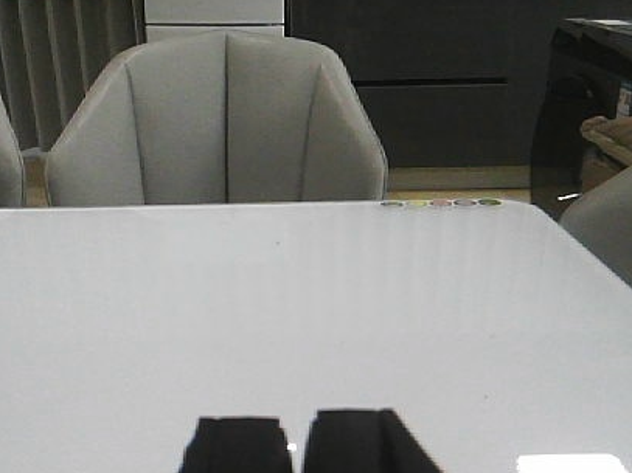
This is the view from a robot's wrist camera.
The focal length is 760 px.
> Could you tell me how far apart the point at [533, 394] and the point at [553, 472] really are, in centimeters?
Straight line: 8.0cm.
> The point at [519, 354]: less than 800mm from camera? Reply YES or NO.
YES.
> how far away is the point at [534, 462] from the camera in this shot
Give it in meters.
0.437m or so.
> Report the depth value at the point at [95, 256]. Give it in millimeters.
That's 728mm.
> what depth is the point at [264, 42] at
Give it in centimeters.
That's 115.6cm.
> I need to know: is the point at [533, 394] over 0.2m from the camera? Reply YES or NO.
YES.
